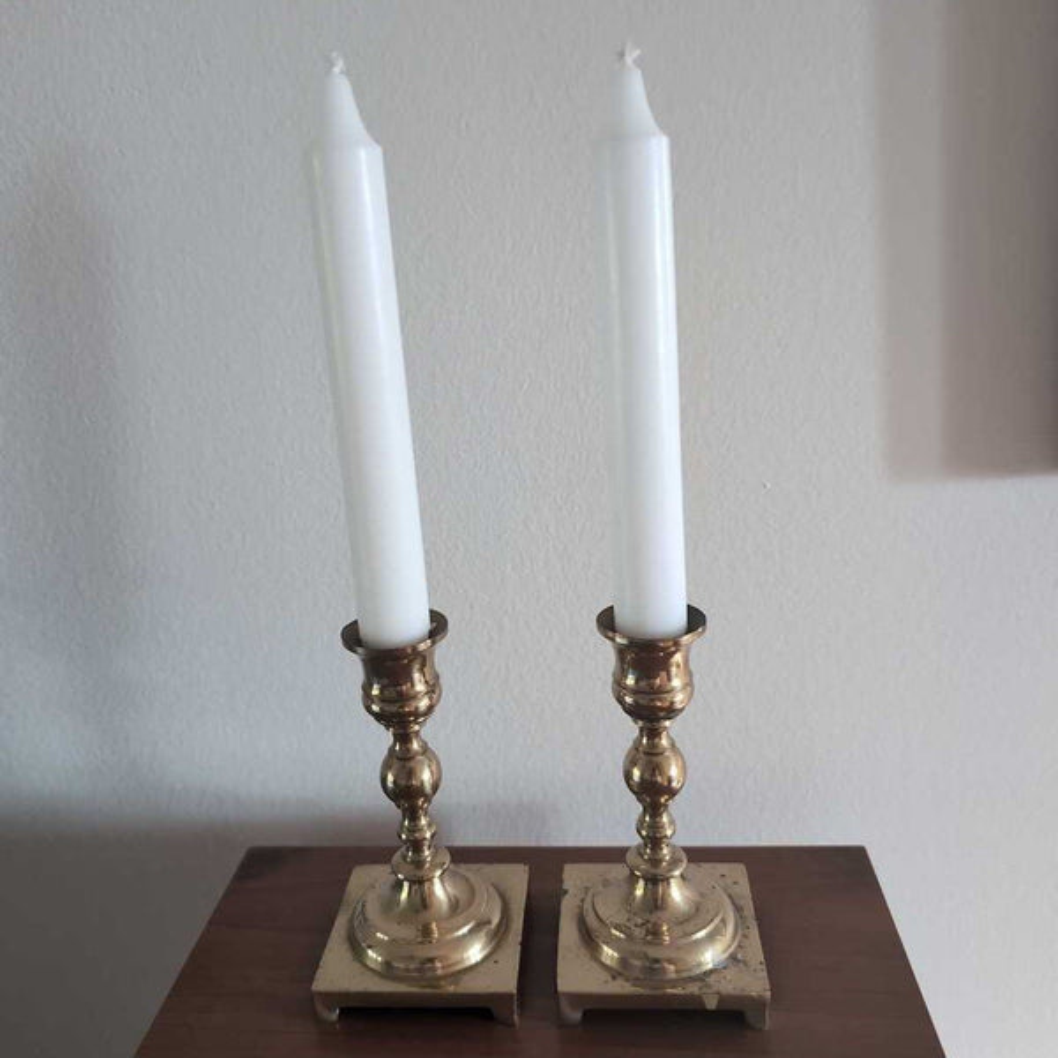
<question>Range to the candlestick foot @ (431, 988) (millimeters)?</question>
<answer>508 mm.</answer>
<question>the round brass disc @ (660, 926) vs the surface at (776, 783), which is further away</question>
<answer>The surface at (776, 783).</answer>
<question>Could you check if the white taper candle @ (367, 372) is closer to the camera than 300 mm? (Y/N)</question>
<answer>N.</answer>
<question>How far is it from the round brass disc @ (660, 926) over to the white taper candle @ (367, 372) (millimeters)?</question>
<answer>210 mm.</answer>
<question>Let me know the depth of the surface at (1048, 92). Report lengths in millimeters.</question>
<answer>541 mm.</answer>
